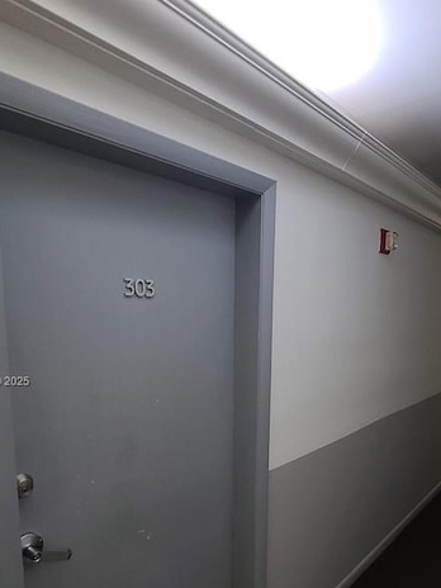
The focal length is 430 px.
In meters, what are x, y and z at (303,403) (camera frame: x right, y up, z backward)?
(0.38, -0.50, -1.87)

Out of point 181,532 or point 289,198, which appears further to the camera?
point 289,198

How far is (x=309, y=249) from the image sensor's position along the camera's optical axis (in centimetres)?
191

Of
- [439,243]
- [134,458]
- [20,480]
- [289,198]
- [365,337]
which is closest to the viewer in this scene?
[20,480]

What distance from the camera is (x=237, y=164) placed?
1579 millimetres

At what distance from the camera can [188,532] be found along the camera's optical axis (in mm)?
1515

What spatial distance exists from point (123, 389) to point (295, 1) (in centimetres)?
119

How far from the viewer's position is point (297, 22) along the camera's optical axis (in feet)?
4.73

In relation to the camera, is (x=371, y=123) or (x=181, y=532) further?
(x=371, y=123)

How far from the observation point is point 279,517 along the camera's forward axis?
172 cm

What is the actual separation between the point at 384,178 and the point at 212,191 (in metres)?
1.05

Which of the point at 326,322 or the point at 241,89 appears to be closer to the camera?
the point at 241,89

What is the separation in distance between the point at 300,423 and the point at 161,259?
950mm

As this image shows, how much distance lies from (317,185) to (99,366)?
4.05 feet

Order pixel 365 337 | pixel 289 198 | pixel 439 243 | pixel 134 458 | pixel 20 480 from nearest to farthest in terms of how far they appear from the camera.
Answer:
pixel 20 480 → pixel 134 458 → pixel 289 198 → pixel 365 337 → pixel 439 243

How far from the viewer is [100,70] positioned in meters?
1.24

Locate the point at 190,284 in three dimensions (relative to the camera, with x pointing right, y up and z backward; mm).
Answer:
(-93, 13, -1561)

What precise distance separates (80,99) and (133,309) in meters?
0.54

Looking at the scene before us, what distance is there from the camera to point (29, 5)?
3.38 ft

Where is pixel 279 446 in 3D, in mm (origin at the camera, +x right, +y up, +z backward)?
(252, -654, -1730)

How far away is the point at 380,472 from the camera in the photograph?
8.24 feet

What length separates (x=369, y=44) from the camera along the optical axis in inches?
59.1

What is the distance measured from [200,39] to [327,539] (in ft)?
7.01
